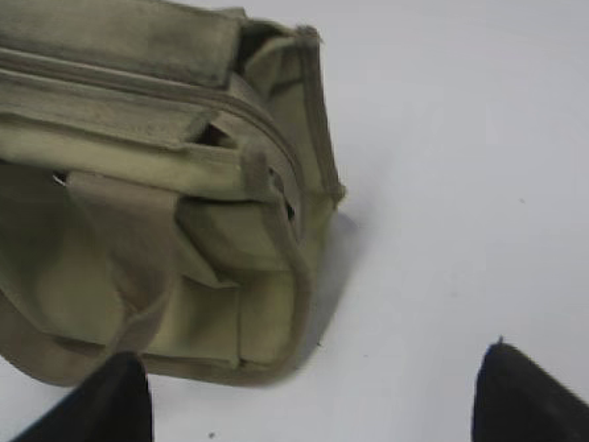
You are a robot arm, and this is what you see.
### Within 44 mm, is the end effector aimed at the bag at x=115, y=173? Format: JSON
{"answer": false}

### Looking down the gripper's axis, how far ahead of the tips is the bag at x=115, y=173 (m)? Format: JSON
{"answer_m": 0.161}

